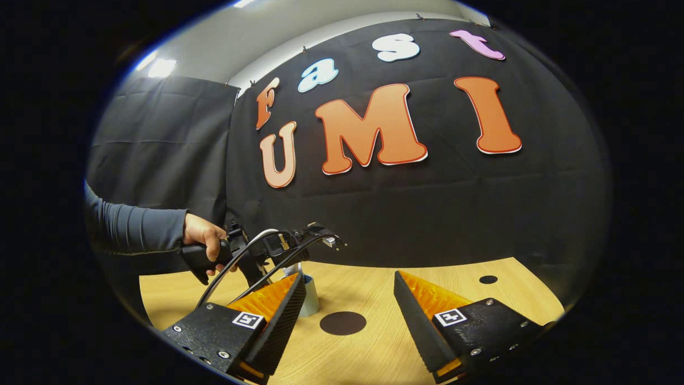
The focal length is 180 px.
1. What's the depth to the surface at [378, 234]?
54.1 centimetres.
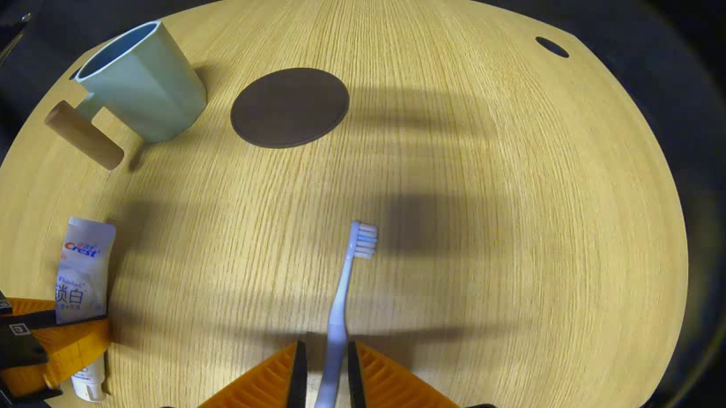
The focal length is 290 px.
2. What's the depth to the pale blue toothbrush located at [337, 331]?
13.1 centimetres.
